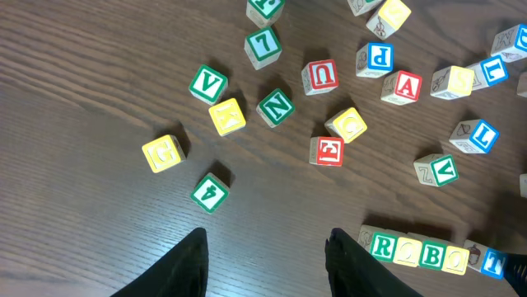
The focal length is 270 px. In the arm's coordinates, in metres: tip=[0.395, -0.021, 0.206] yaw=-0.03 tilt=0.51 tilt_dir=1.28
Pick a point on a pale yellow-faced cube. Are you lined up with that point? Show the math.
Pale yellow-faced cube: pixel (453, 79)
Going straight down, the gripper lands at: (238, 184)
Error right in the image: about 0.243 m
Error up in the image: about 0.122 m
Image right, in the arm's axes = (cos(yaw), sin(yaw)) = (cos(-0.03), sin(-0.03)) = (1.000, -0.030)
Image up, in the arm's axes = (-sin(yaw), cos(yaw)) = (0.030, 1.000)
Move = error right * image right + error up * image up = 0.243 * (1.000, -0.030) + 0.122 * (0.030, 1.000) = (0.247, 0.115) m
Target = tip + move = (0.395, -0.021) + (0.247, 0.115) = (0.642, 0.094) m
Distance to move = sqrt(0.247^2 + 0.115^2) = 0.272 m
Lined up (within 0.02 m)? 0.272 >= 0.02, so no
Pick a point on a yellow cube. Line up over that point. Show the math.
Yellow cube: pixel (226, 111)
Going straight down, the gripper lands at: (238, 184)
Error right in the image: about -0.015 m
Error up in the image: about 0.078 m
Image right, in the arm's axes = (cos(yaw), sin(yaw)) = (cos(-0.03), sin(-0.03)) = (1.000, -0.030)
Image up, in the arm's axes = (-sin(yaw), cos(yaw)) = (0.030, 1.000)
Move = error right * image right + error up * image up = -0.015 * (1.000, -0.030) + 0.078 * (0.030, 1.000) = (-0.013, 0.078) m
Target = tip + move = (0.395, -0.021) + (-0.013, 0.078) = (0.382, 0.057) m
Distance to move = sqrt((-0.013)^2 + 0.078^2) = 0.079 m
Lined up already (within 0.02 m)? 0.079 >= 0.02, so no
